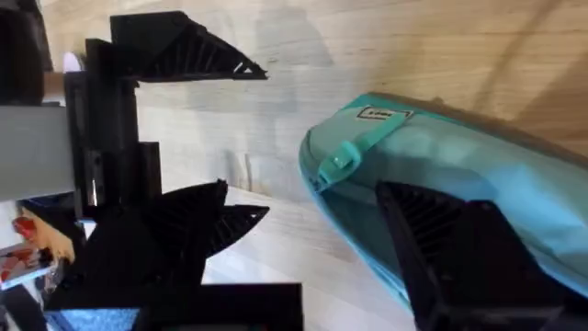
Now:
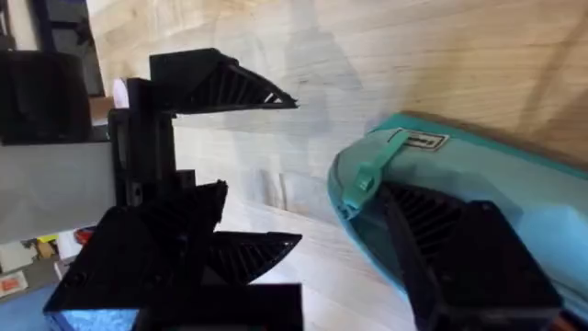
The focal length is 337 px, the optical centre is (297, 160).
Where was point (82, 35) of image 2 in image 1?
[23, 6]
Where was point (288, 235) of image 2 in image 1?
[256, 208]
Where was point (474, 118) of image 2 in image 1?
[435, 100]
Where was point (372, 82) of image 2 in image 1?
[341, 63]
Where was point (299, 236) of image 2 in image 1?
[267, 209]
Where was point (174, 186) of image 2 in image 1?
[137, 156]
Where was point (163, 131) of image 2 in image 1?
[125, 99]
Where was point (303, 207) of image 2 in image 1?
[268, 187]
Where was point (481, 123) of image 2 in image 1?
[441, 105]
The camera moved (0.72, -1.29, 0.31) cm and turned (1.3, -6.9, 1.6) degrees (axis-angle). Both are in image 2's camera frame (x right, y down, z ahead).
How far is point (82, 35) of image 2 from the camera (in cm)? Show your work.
Same point in image 1: (23, 6)
Lens distortion: small
Without the rotation = (23, 6) rotated by (-1.3, 6.9, -1.6) degrees = (83, 34)
Parallax in x = 83 − 82 = 1 px, too small to triangulate
Depth ≈ 263.3 cm
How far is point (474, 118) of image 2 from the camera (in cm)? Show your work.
Same point in image 1: (435, 100)
Lens distortion: small
Without the rotation = (435, 100) rotated by (-1.3, 6.9, -1.6) degrees = (483, 100)
Parallax in y = 100 − 118 = -18 px
Pixels from centre = 100 − 160 = -60 px
Depth = (focal length × move down − pixels from centre × move ahead) ÷ parallax = (337 × (-1.29) − (-60) × 0.31) ÷ (-18) = (-434.73 − (-18.6)) ÷ (-18) = -416.13 ÷ (-18) = 23.1 cm
